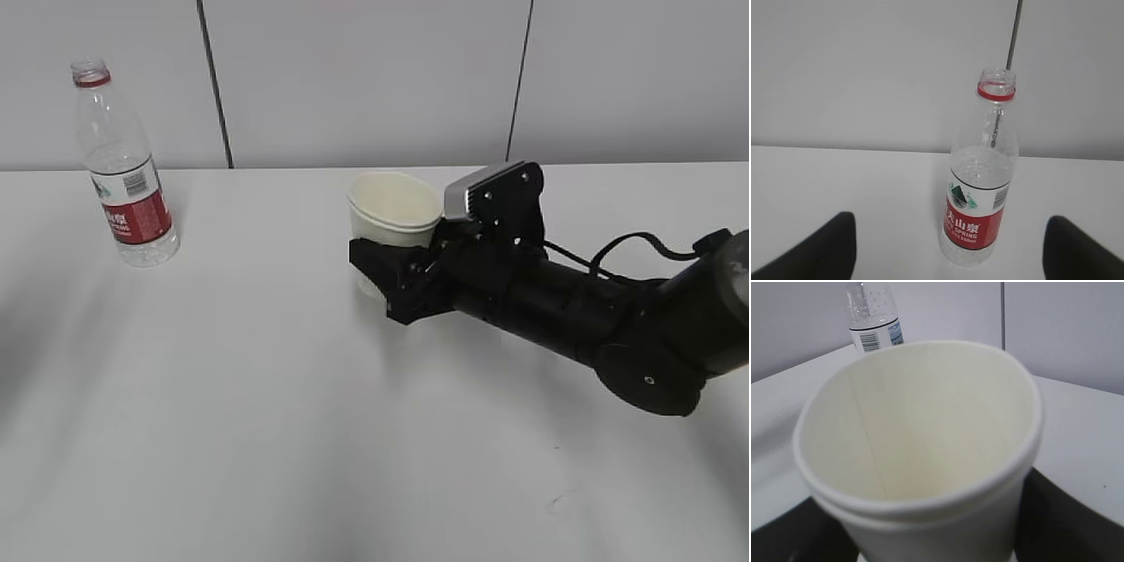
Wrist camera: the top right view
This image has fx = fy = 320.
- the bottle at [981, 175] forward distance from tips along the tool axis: 155 mm.
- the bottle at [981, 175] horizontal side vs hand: Right.
